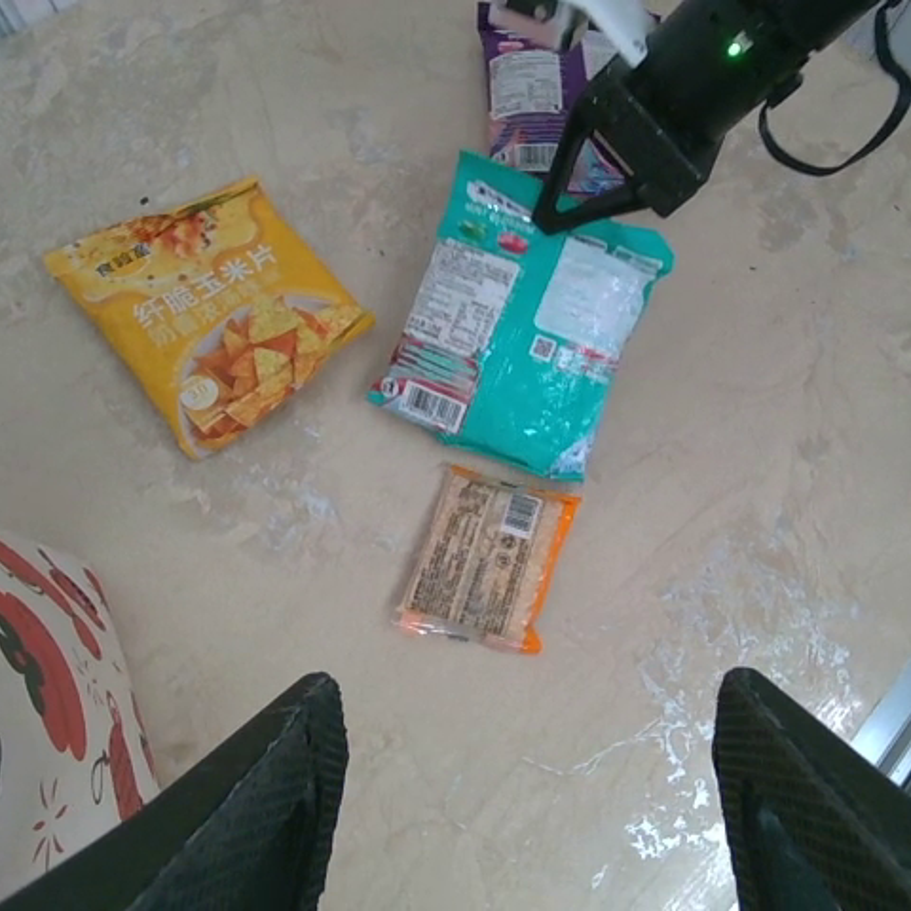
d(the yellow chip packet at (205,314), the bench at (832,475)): 15.5 inches.
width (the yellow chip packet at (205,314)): 5.0 inches.
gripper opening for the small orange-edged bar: 2.8 inches.
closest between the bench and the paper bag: The paper bag.
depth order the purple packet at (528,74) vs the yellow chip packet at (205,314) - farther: The purple packet.
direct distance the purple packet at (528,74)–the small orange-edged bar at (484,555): 13.2 inches.
